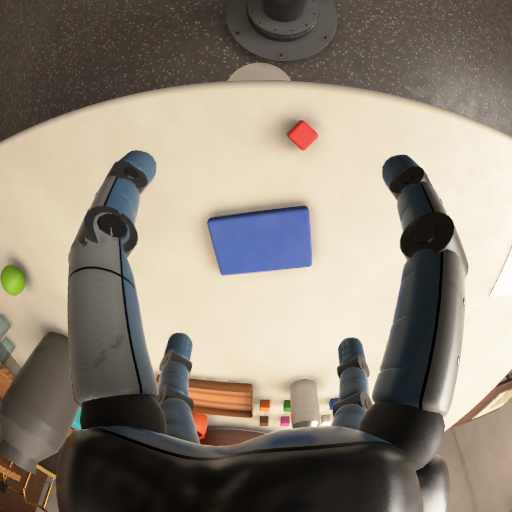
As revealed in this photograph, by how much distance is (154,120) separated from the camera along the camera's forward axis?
30.4 cm

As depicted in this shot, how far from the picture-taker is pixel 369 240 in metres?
0.386

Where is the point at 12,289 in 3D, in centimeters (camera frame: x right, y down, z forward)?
(-60.6, 8.3, 42.3)

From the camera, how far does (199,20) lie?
77.9cm

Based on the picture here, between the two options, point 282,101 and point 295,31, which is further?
point 295,31

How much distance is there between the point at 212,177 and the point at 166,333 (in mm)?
365

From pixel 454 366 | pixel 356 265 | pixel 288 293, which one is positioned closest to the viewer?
pixel 454 366

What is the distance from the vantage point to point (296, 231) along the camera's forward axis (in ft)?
1.201

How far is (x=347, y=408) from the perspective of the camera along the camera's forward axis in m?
0.106

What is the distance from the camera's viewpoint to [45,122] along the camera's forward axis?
0.296 m

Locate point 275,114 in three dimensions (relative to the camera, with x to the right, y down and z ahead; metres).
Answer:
(0.026, -0.186, 0.298)

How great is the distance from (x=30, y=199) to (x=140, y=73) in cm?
93.5

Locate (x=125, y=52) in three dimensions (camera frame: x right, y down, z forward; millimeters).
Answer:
(-636, -992, 843)

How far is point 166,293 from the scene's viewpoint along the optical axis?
1.526 feet

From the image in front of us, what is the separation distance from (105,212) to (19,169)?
535mm

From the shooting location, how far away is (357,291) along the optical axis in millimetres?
441

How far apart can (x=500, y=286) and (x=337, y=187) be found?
522mm

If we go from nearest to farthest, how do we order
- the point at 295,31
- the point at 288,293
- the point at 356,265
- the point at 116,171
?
the point at 116,171, the point at 356,265, the point at 288,293, the point at 295,31

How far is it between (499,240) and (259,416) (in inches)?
33.36

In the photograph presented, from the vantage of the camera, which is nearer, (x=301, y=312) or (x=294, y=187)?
(x=294, y=187)

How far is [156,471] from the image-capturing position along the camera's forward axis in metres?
0.027

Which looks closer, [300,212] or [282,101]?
[282,101]

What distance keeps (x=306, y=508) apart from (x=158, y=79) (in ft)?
4.378
